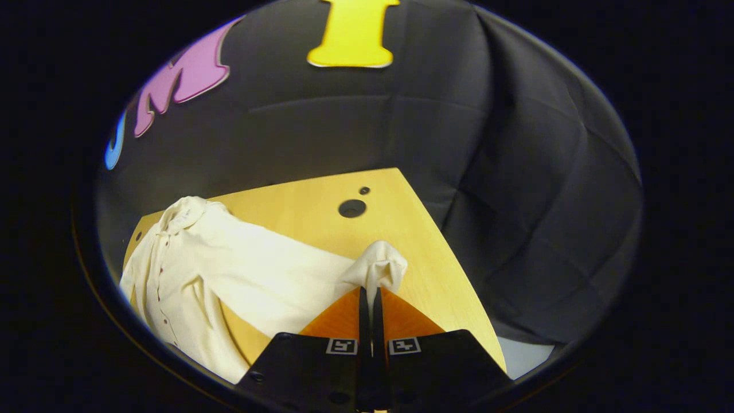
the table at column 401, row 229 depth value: 0.310 metres
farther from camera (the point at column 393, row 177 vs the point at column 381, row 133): the point at column 393, row 177
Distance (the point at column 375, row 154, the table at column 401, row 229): 0.206 metres
